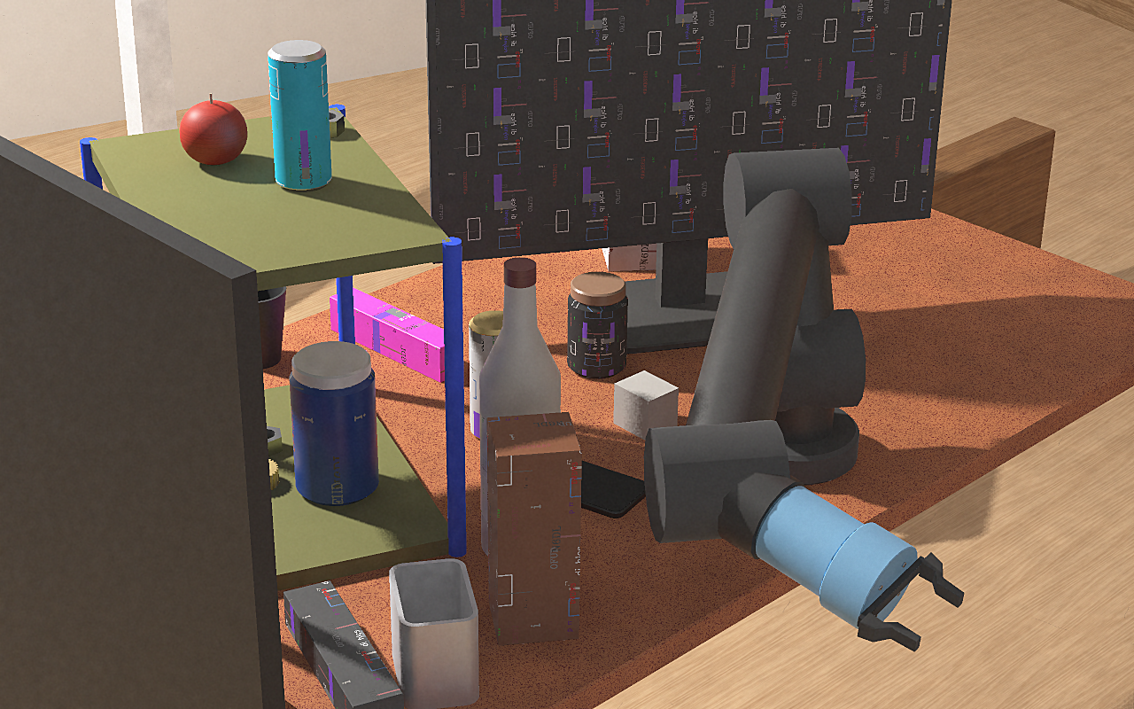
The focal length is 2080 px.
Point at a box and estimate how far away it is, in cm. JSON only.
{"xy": [533, 527], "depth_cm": 182.1}
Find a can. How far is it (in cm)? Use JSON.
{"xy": [299, 115], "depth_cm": 190.9}
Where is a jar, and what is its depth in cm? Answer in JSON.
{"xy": [597, 325], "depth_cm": 228.5}
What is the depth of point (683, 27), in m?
2.291
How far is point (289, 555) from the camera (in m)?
1.970
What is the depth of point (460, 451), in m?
1.948
